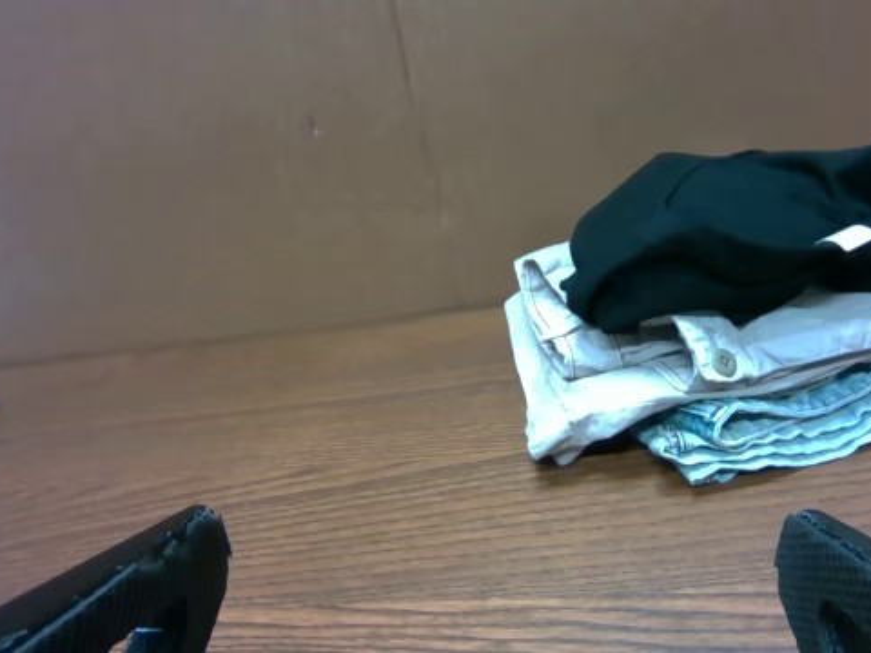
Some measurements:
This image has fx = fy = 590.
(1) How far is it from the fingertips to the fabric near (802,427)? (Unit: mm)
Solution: 318 mm
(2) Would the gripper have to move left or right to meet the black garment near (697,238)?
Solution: right
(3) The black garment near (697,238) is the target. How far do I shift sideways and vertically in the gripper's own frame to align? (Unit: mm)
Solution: right by 109 mm, down by 22 mm
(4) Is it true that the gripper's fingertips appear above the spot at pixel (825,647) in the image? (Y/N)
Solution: Y
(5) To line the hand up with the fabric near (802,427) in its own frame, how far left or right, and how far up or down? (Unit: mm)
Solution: right by 181 mm, down by 132 mm
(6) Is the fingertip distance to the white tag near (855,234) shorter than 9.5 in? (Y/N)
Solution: N
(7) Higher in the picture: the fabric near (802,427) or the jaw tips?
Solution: the fabric near (802,427)
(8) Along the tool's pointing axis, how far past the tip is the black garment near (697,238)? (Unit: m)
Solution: 0.249 m
